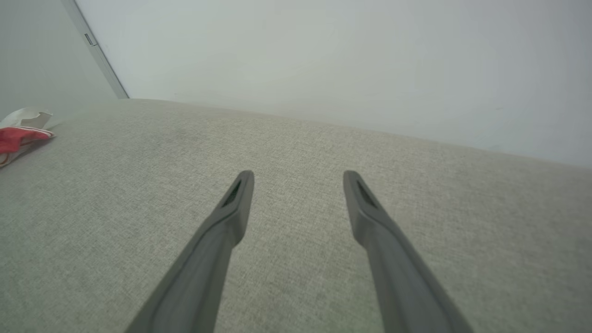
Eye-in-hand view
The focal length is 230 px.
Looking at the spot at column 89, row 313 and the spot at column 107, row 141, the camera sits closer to the spot at column 89, row 313.
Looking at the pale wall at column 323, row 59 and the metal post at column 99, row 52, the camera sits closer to the pale wall.
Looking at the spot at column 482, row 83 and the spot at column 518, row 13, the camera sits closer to the spot at column 518, row 13.
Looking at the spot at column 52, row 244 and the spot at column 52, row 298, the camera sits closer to the spot at column 52, row 298.
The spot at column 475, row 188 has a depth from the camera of 0.178 metres.
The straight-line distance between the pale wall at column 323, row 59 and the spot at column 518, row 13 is 0.268 metres.
